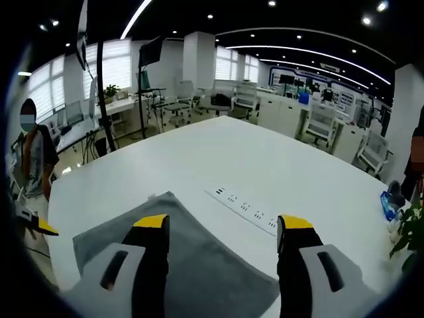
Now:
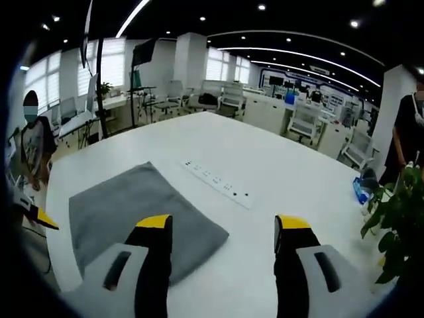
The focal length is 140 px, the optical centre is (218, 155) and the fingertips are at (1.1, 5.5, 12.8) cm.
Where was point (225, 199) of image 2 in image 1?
[260, 232]
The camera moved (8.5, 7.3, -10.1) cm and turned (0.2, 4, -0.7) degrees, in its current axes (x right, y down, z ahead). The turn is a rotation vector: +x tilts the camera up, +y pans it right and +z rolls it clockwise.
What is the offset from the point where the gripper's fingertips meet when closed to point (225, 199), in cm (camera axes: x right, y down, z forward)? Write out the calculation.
Match in image 1: (260, 232)
Lens distortion: too large to triangulate
Depth by eye ~ 36.8 cm
Right of the camera ~ 1.9 cm
Down from the camera ~ 12.0 cm
Offset = (right, down, depth) - fingertips = (1.9, 12.0, 36.8) - (1.1, 5.5, 12.8) = (0.8, 6.5, 24.0) cm
Between the fingers? no
